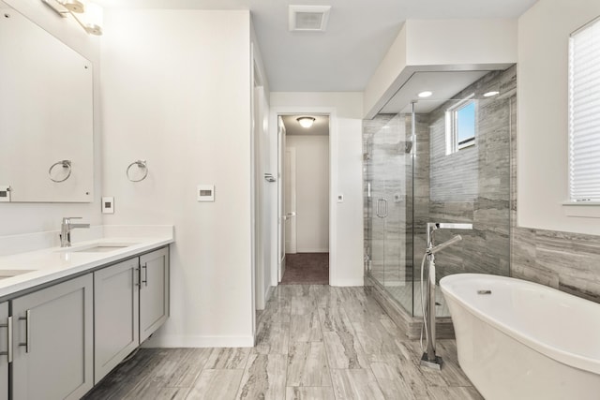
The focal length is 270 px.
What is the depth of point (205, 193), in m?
2.076
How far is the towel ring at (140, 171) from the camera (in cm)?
206.1
